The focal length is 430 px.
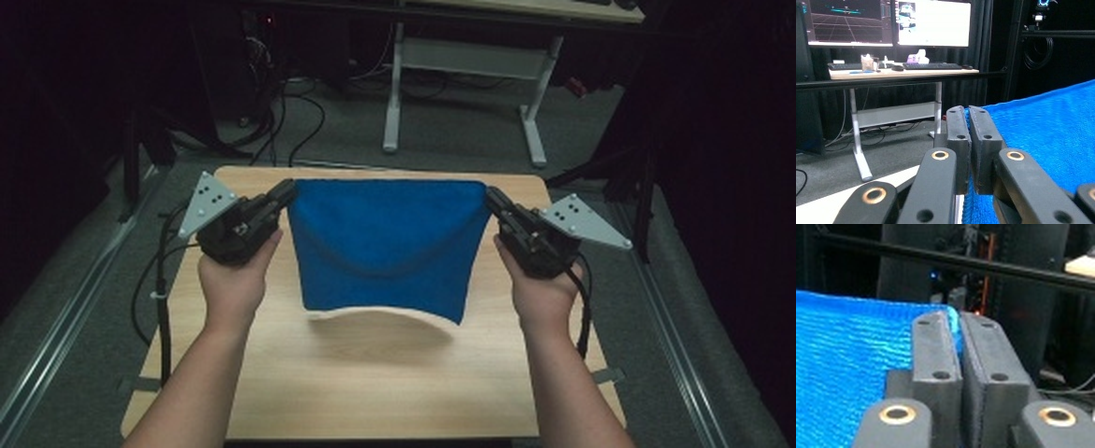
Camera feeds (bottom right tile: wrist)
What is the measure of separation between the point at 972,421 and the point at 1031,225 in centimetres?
176.6

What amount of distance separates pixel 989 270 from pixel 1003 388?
1.069m

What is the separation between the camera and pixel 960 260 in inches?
46.07

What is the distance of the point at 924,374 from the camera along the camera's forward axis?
8.1 centimetres

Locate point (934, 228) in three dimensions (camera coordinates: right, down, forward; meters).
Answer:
(-0.043, -0.402, 1.602)

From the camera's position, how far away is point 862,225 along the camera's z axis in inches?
65.83

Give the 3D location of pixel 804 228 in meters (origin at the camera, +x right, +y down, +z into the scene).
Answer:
(-0.499, -0.380, 1.479)

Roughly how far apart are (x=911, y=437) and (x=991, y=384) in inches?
0.76

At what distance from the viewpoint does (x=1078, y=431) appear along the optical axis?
6.8 cm

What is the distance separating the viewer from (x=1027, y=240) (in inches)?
70.72

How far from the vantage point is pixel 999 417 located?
79 mm

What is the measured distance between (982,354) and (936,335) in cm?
1.4

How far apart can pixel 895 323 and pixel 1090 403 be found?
1957 mm

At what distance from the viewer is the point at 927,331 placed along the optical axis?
9.9 centimetres

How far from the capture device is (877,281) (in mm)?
1551

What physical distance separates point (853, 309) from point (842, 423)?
0.042 meters

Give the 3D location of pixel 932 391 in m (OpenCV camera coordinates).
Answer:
(-0.002, 0.010, 0.079)

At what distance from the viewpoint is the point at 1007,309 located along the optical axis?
6.577 feet
